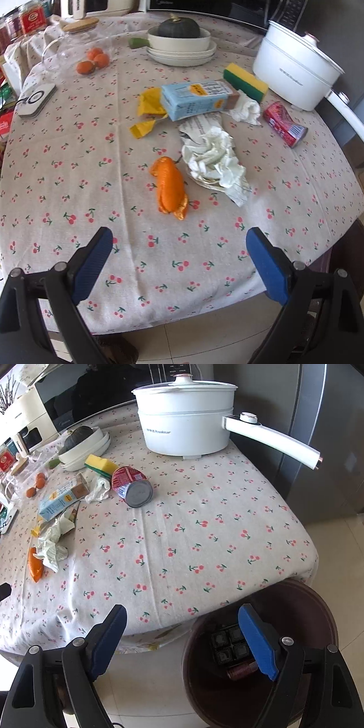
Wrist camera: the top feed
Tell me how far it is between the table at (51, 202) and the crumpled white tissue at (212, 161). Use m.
0.211 m
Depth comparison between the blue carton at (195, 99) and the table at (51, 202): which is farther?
The blue carton
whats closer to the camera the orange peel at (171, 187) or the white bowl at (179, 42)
The orange peel
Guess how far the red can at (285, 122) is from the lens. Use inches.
10.0 in
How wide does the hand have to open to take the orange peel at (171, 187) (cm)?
3.3 cm
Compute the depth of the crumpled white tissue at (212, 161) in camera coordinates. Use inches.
7.9 in
